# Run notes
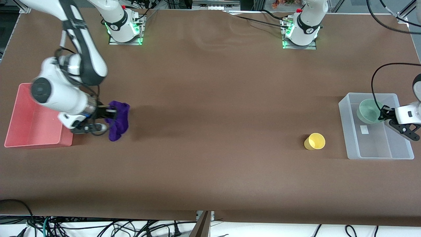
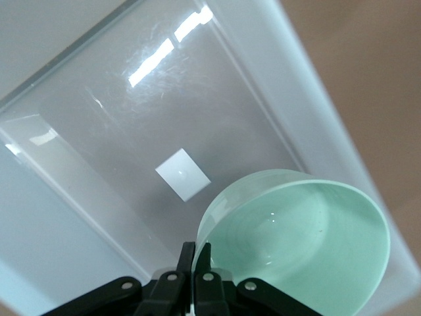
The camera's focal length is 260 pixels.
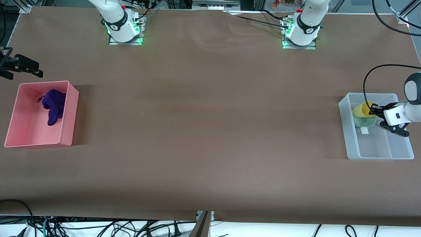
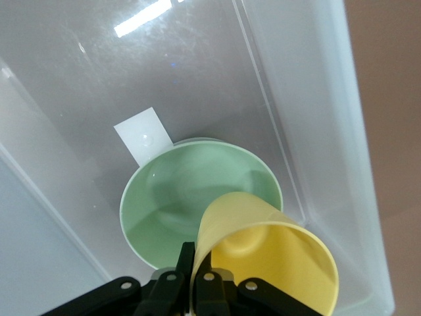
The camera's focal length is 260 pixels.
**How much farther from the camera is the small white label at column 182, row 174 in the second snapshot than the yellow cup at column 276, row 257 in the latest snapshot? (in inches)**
2.7 inches

